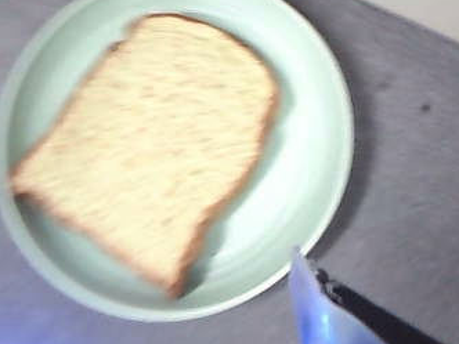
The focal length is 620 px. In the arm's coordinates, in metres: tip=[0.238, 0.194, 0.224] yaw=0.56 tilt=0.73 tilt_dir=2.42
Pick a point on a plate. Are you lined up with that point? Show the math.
Plate: at (310, 140)
Going straight down, the gripper lands at: (235, 332)
Gap right in the picture ≈ 0.045 m
Gap up in the picture ≈ 0.100 m
Picture right, in the arm's axes = (cos(yaw), sin(yaw)) = (cos(0.56), sin(0.56)) = (0.847, 0.531)
Picture up, in the arm's axes = (-sin(yaw), cos(yaw)) = (-0.531, 0.847)
Move = gap right · picture right + gap up · picture up = 0.045 · (0.847, 0.531) + 0.100 · (-0.531, 0.847) = (-0.015, 0.109) m
Goal = tip + move = (0.238, 0.194) + (-0.015, 0.109) = (0.223, 0.303) m
Length of the move = √((-0.015)² + 0.109²) = 0.110 m
Lined up (within 0.02 m)? 0.110 ≥ 0.02, so no
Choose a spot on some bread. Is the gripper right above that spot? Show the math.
Bread: at (152, 145)
Going straight down, the gripper lands at: (235, 332)
Gap right in the picture ≈ -0.040 m
Gap up in the picture ≈ 0.100 m
Picture right, in the arm's axes = (cos(yaw), sin(yaw)) = (cos(0.56), sin(0.56)) = (0.847, 0.531)
Picture up, in the arm's axes = (-sin(yaw), cos(yaw)) = (-0.531, 0.847)
Move = gap right · picture right + gap up · picture up = -0.040 · (0.847, 0.531) + 0.100 · (-0.531, 0.847) = (-0.087, 0.063) m
Goal = tip + move = (0.238, 0.194) + (-0.087, 0.063) = (0.151, 0.257) m
Length of the move = √((-0.087)² + 0.063²) = 0.107 m
Lined up (within 0.02 m)? 0.107 ≥ 0.02, so no
